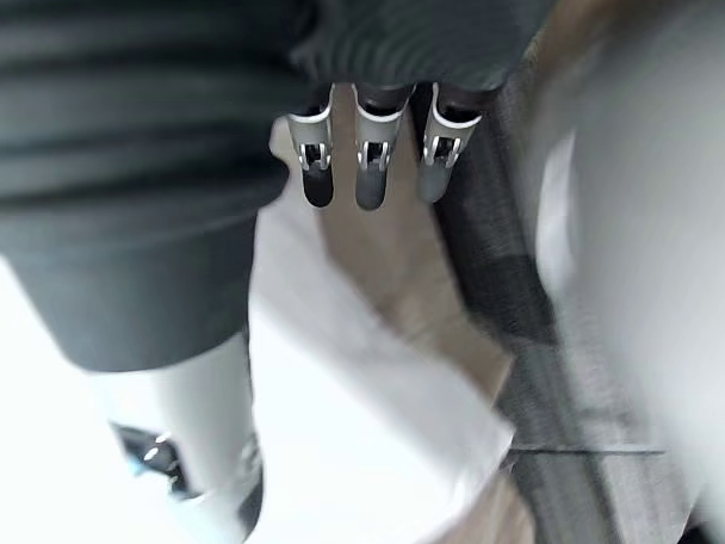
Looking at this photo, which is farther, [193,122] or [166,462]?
[166,462]

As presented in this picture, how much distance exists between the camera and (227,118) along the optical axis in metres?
0.053

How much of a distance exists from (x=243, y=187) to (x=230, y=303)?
0.026 meters

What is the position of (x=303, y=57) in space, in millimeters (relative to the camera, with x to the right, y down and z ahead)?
(-9, -34, 58)

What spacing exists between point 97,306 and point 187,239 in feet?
0.064

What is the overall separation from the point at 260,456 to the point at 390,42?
11.4cm

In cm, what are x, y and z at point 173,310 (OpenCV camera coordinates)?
(-3.4, 0.7, 6.4)

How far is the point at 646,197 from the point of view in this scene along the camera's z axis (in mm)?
229

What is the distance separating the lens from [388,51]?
0.210 feet

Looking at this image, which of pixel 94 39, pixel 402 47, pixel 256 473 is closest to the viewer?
pixel 94 39

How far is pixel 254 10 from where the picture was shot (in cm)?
4.9

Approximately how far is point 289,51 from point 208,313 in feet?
0.156

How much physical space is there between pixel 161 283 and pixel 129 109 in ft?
0.090

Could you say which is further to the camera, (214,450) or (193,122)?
(214,450)

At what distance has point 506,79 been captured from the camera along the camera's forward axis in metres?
0.082

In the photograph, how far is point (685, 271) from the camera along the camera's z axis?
0.210 meters

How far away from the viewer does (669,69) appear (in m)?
0.220

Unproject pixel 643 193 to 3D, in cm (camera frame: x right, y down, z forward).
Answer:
(17.3, -4.8, 23.1)

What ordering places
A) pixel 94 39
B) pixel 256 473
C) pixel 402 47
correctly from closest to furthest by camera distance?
pixel 94 39 → pixel 402 47 → pixel 256 473

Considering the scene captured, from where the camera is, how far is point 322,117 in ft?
0.405

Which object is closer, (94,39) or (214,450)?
(94,39)

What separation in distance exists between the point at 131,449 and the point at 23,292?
0.038 m

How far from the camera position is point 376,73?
68 millimetres
